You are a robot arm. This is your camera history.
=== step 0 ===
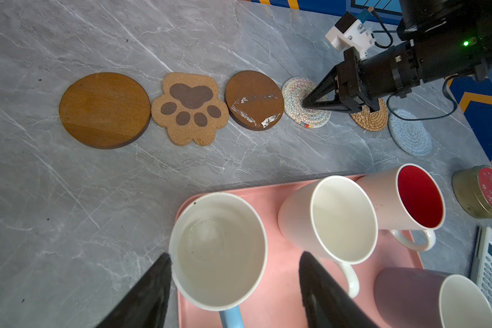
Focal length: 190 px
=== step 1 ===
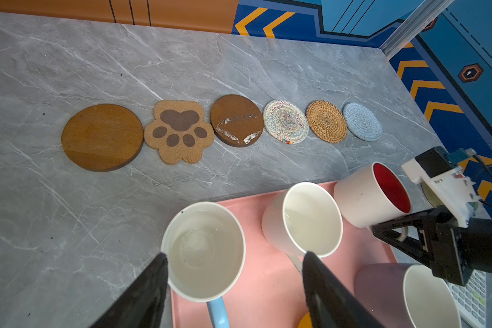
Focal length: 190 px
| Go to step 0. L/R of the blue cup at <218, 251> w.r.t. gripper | Left. |
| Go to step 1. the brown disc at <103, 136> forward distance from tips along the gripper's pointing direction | 222 millimetres. |
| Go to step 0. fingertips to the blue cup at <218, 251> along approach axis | 109 millimetres. |
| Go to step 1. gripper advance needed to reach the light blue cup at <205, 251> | 132 millimetres. |
